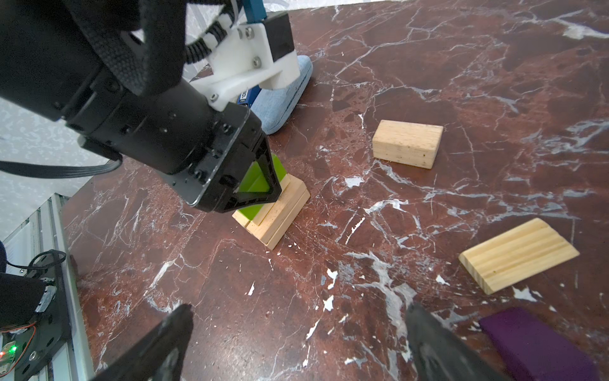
Input: I'm trying to aim at the purple block seen at (540, 346) — tell me the sideways and up/down shift. Report lengths in cm.
Output: Right: 14.4 centimeters, then down: 4.4 centimeters.
Input: Tell me the end-effector-frame translation to the lime-green block seen at (252, 184). Report lengths in cm.
Output: Left: 3.7 centimeters, then up: 0.5 centimeters, then forward: 11.5 centimeters.
Input: depth of the purple block seen at (540, 346)
Report lengths in cm.
Output: 12.5 centimeters.
